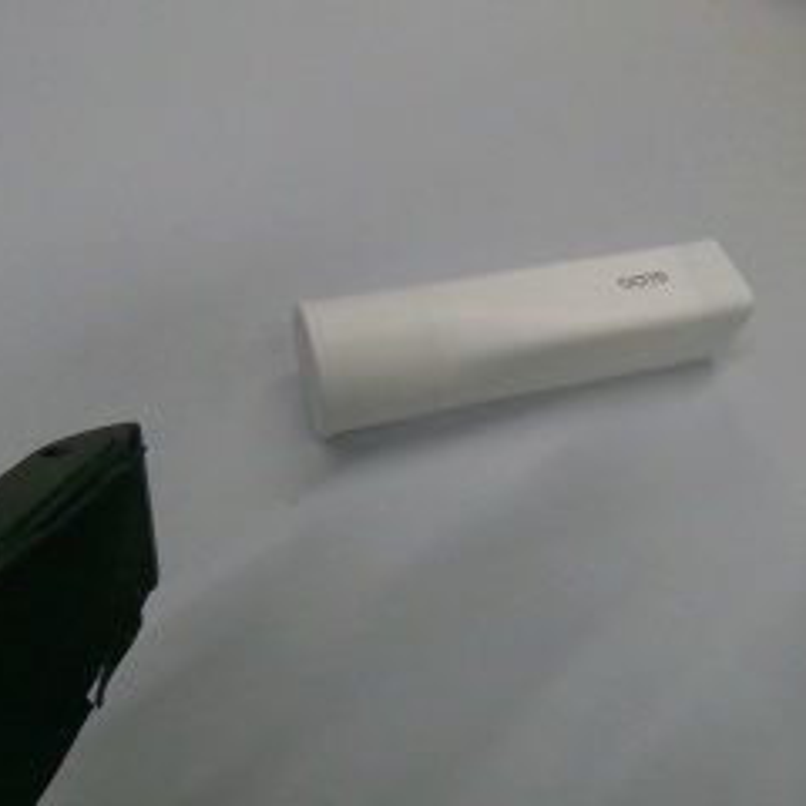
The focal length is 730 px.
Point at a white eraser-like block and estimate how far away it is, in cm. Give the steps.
Location: (522, 337)
Edges: (513, 271), (538, 390)
Apparent size = √((538 − 513)² + (390 − 271)²) = 122 px
Real size ≈ 2.3 cm
Distance = focal length × real size / apparent size = 730 × 2.3 / 122 = 13.8 cm
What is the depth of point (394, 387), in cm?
13.0
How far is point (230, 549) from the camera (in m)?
0.13
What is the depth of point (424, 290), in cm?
13.7
